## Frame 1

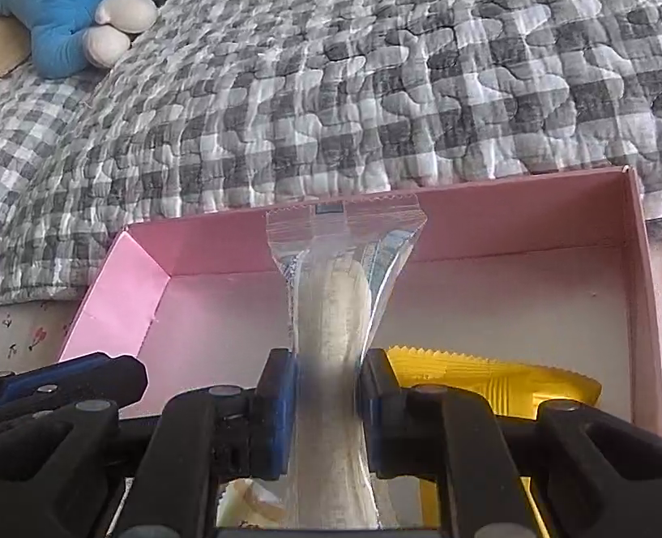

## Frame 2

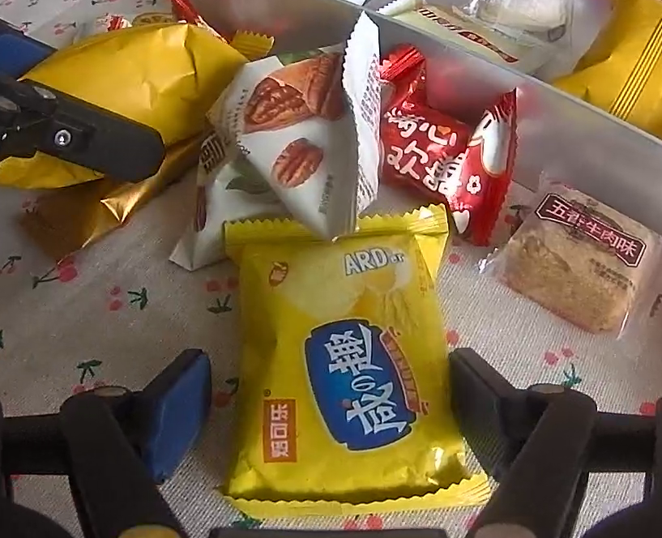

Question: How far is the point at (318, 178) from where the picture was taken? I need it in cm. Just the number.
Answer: 14.9

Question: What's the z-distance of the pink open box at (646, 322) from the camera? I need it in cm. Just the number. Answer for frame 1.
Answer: 17.2

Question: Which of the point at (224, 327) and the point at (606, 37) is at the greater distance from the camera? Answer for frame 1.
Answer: point at (224, 327)

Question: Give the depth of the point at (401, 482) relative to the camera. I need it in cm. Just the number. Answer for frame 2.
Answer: 11.6

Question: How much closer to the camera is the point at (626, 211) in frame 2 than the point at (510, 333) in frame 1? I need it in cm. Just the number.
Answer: 4.9

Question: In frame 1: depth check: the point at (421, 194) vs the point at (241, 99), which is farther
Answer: point at (241, 99)

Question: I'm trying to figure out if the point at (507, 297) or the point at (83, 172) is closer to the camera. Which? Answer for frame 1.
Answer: point at (507, 297)

